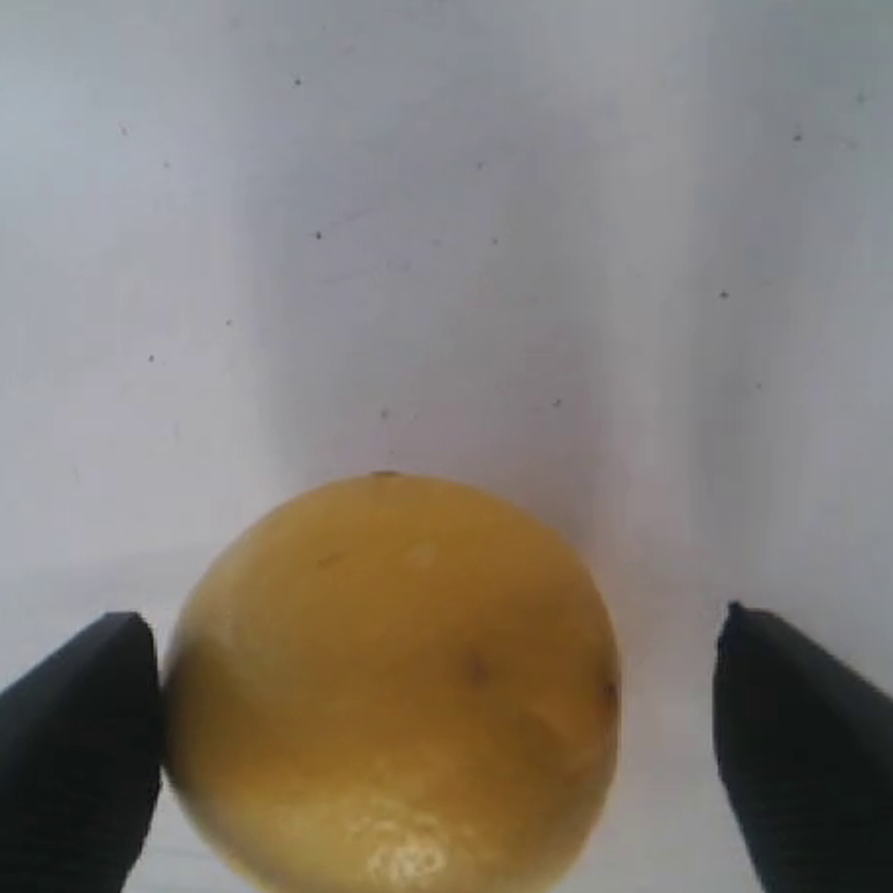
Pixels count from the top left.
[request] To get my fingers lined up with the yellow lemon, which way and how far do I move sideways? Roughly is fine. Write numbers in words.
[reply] Left by five millimetres.
